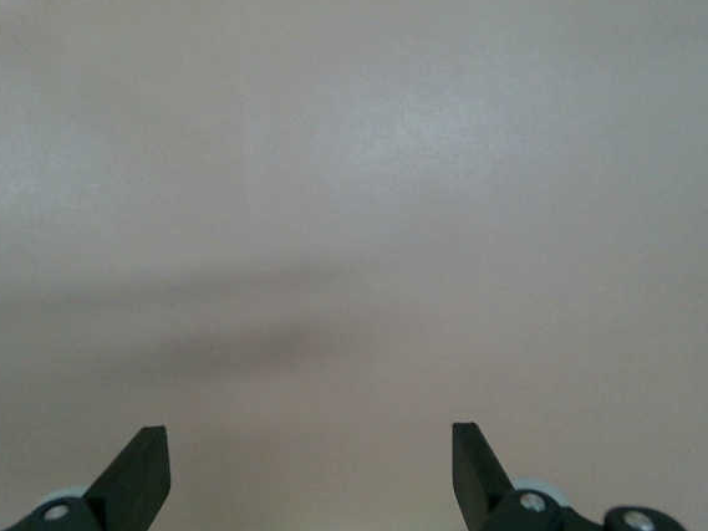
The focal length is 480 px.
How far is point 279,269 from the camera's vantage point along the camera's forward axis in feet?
2.08

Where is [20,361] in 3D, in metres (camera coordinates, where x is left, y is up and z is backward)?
(0.461, -0.132, -0.651)

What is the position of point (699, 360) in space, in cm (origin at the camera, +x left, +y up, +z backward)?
(-46.5, -12.7, -65.5)

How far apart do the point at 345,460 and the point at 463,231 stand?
1.169 feet

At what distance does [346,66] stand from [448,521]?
2.095ft

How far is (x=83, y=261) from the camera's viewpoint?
2.064ft

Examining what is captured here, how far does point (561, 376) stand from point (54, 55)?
780 mm

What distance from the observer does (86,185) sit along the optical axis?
2.008 feet

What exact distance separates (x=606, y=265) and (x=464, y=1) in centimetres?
38.0

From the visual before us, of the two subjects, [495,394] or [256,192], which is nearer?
[256,192]

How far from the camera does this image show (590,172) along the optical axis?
0.61m

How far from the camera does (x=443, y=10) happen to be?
580 millimetres

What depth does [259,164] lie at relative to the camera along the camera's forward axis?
0.61 m

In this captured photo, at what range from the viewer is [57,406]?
2.173 feet

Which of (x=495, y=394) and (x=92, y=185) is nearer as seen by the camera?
(x=92, y=185)

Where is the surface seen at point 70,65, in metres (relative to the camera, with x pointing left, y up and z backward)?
(0.357, 0.252, -0.586)

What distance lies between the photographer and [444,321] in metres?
0.65

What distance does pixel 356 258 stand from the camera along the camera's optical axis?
2.069ft

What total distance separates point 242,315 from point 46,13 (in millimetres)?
449

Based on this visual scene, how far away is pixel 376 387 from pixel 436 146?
329 mm
